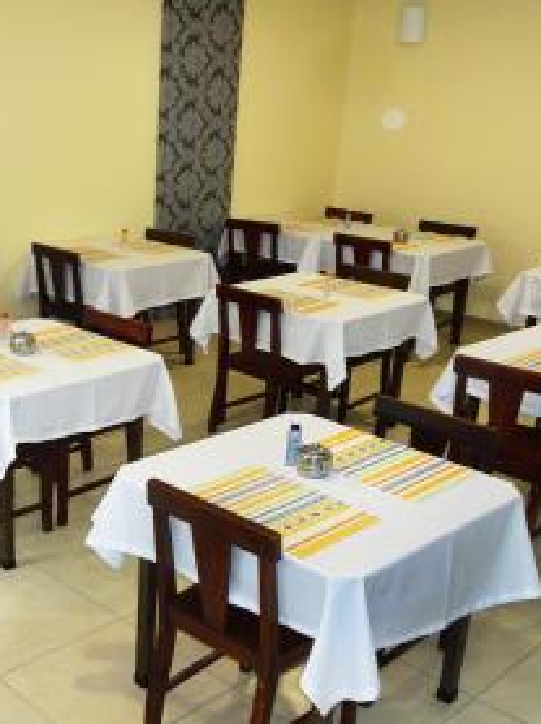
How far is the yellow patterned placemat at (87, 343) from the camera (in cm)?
375.2
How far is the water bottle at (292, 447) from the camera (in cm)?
262.4
